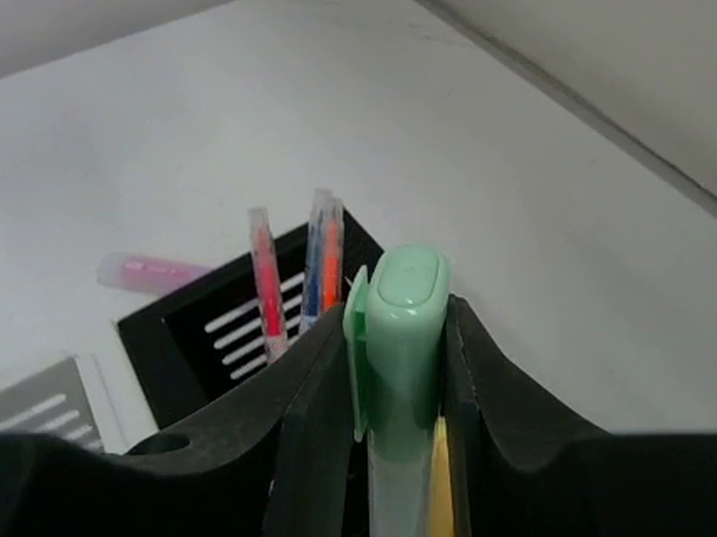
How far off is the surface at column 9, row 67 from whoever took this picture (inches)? 27.9in
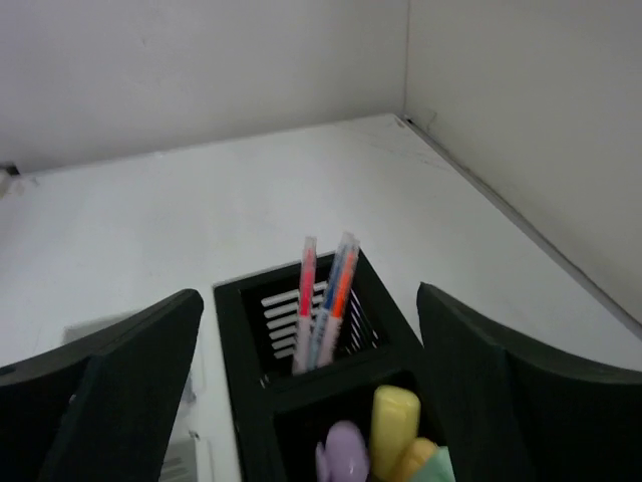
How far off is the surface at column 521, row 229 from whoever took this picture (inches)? 20.2in
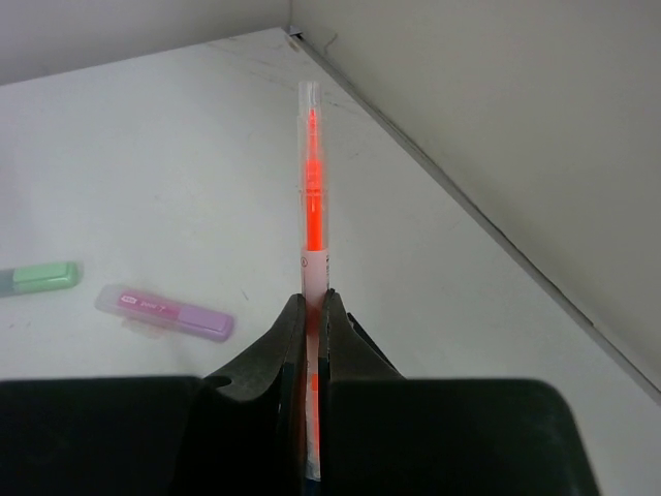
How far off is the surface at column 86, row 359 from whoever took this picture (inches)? 12.9in
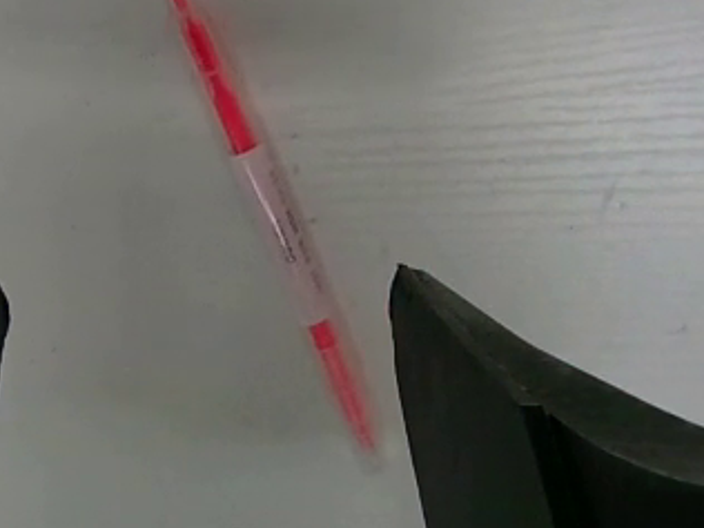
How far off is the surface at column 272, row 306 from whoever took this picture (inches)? 8.9in
